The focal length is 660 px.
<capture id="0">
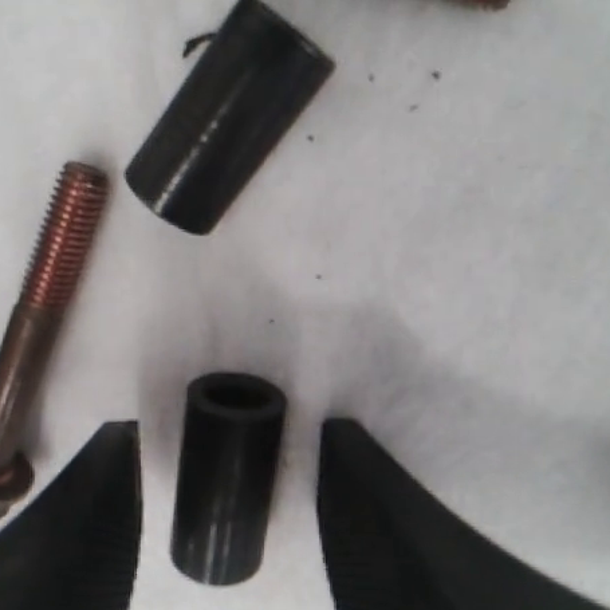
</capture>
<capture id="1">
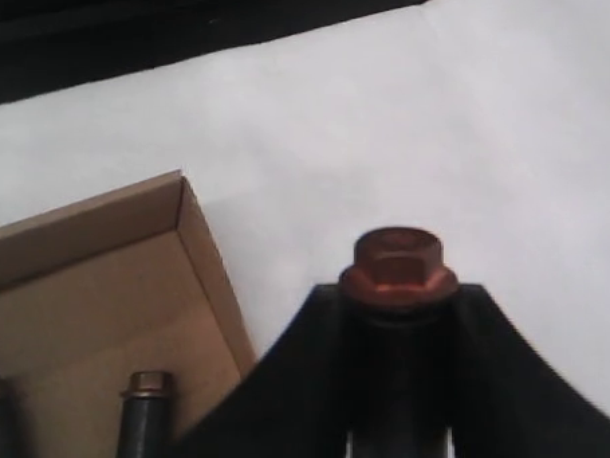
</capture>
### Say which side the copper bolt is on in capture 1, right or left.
right

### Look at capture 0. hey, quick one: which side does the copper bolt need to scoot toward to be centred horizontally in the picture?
right

